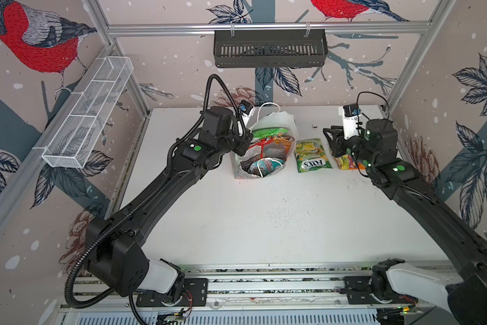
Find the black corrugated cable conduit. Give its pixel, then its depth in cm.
(201, 116), 60.0 cm
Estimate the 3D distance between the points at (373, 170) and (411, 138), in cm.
65.1
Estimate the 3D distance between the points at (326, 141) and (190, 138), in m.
0.682
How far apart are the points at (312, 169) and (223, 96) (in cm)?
54.6
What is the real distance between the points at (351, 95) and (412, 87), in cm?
25.1
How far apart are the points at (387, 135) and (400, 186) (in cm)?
10.9
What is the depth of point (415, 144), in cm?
106.7
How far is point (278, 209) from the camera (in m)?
0.914
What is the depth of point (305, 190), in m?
0.966
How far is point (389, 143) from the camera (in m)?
0.573
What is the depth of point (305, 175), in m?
1.001
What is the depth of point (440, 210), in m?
0.478
